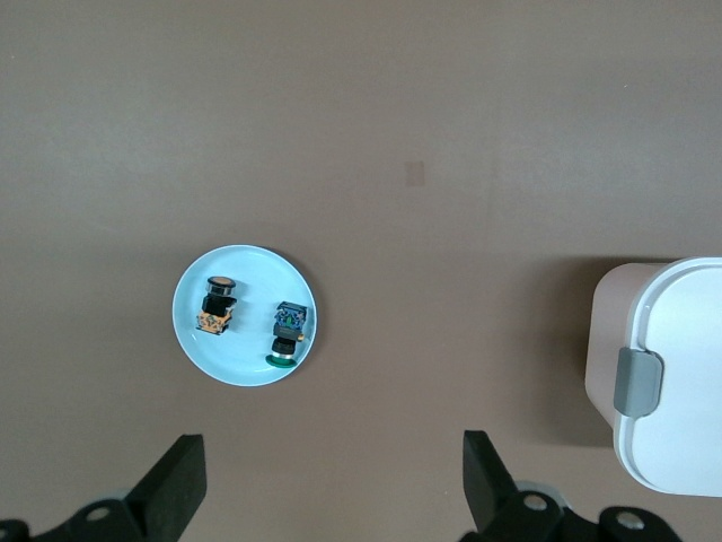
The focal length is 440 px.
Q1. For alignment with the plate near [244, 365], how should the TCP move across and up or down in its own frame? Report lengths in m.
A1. left 0.150; down 0.093

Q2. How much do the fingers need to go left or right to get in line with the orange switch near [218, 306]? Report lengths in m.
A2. left 0.172

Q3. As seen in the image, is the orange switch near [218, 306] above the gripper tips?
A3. yes

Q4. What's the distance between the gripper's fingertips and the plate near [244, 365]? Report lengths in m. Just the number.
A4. 0.445

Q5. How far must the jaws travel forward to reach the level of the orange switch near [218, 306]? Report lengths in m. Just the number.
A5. 0.379

